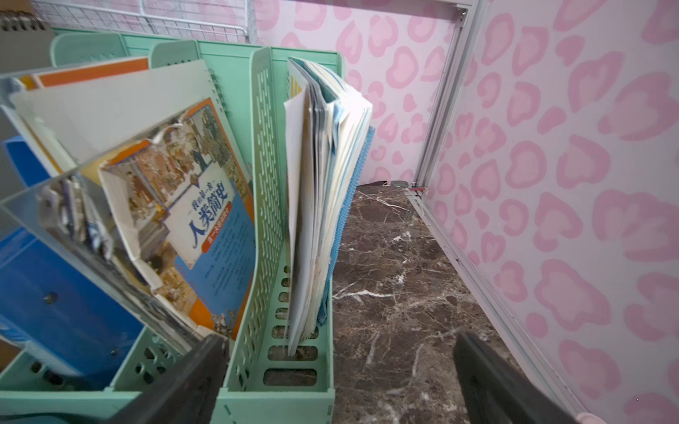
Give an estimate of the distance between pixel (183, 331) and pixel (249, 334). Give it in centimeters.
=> 7.9 centimeters.
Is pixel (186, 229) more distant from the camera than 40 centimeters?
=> Nope.
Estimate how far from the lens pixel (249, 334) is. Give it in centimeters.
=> 24.0 centimeters.
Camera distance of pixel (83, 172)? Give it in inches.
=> 5.0 inches.
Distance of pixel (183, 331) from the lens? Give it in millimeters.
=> 173 millimeters.
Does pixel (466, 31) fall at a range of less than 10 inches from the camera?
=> Nope.
